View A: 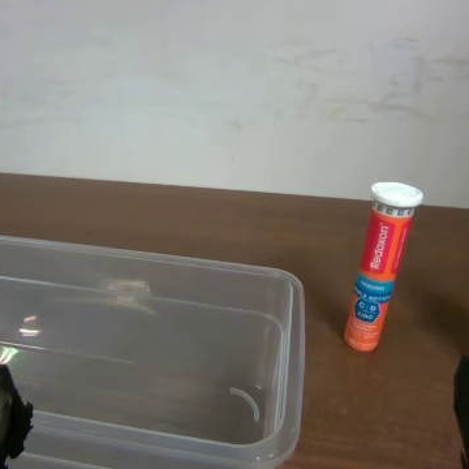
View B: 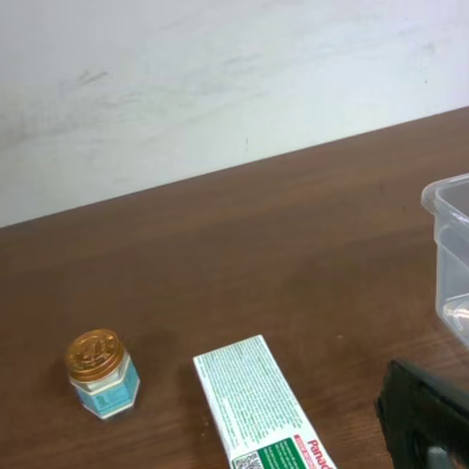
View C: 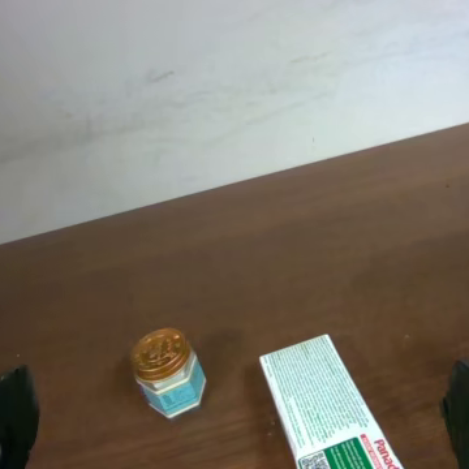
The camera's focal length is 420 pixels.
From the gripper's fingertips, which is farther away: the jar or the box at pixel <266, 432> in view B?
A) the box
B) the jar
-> B)
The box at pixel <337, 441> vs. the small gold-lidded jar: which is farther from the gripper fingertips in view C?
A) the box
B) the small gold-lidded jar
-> B)
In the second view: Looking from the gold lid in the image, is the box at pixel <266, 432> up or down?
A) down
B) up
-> A)
